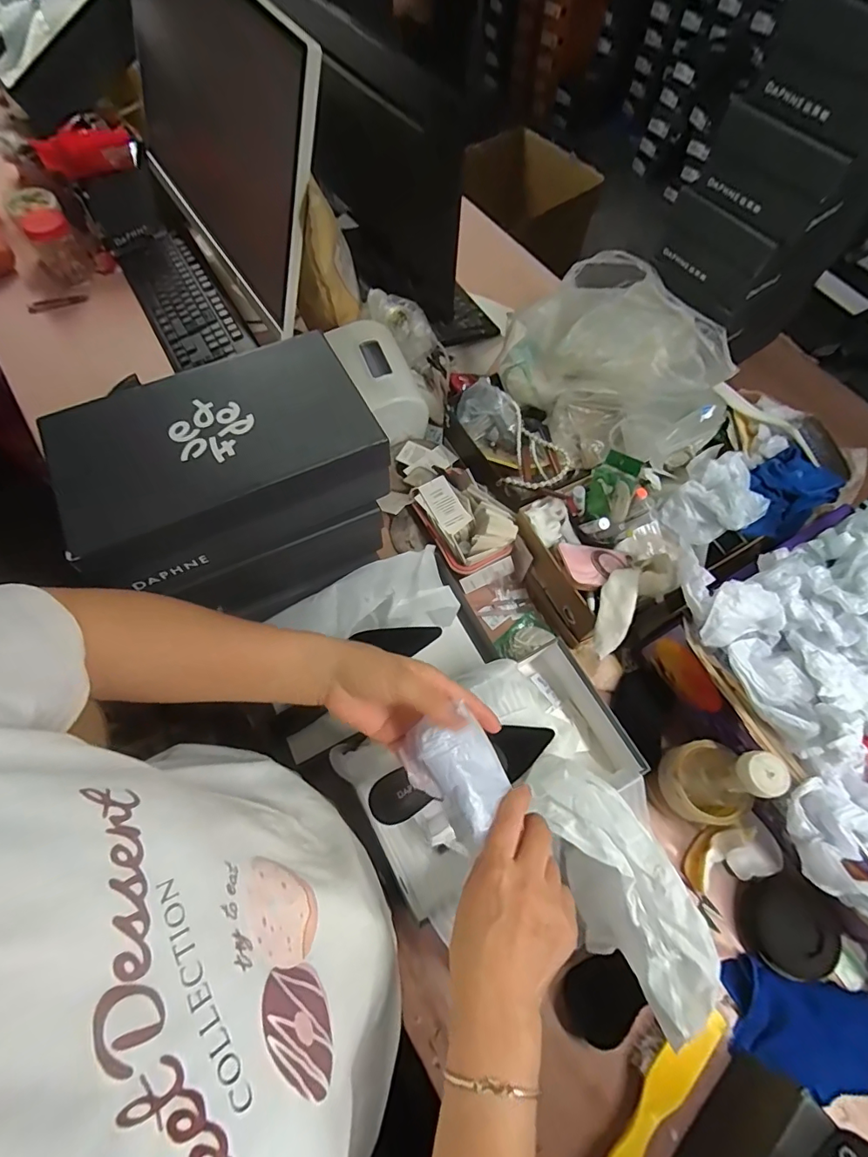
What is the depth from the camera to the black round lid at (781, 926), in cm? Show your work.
Opposite edges: (789, 872), (789, 976)
Physical span across the line of sight ≈ 11.5 cm
Span in pixels = 976 − 872 = 104 px
Focal length ≈ 490 px
Distance = focal length × physical span ÷ span in pixels = 490 × 11.5 ÷ 104 = 54.2 cm
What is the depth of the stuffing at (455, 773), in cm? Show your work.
Opposite edges: (407, 732), (488, 833)
Physical span across the line of sight ≈ 9.7 cm
Span in pixels = √((488 − 407)² + (833 − 732)²) = 129 px
Distance = focal length × physical span ÷ span in pixels = 490 × 9.7 ÷ 129 = 36.8 cm
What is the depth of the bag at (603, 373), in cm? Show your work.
Opposite edges: (566, 274), (712, 436)
Physical span across the line of sight ≈ 31.2 cm
Span in pixels = √((712 − 566)² + (436 − 274)²) = 218 px
Distance = focal length × physical span ÷ span in pixels = 490 × 31.2 ÷ 218 = 70.1 cm
